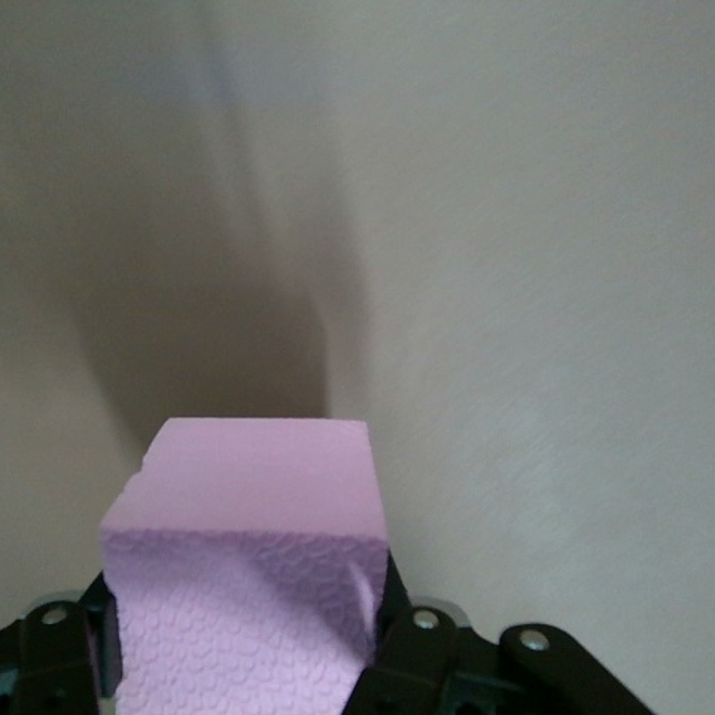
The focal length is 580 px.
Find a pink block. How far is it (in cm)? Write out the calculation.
Location: (245, 539)
Edge pixels: (105, 566), (385, 566)
Span in the image = 385 − 105 = 280 px
Physical span ≈ 5.6 cm
Distance from the camera = focal length × physical span ÷ span in the image = 580 × 5.6 ÷ 280 = 11.6 cm
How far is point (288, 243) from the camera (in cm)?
18.7
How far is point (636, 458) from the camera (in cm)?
19.9
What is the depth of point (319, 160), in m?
0.18
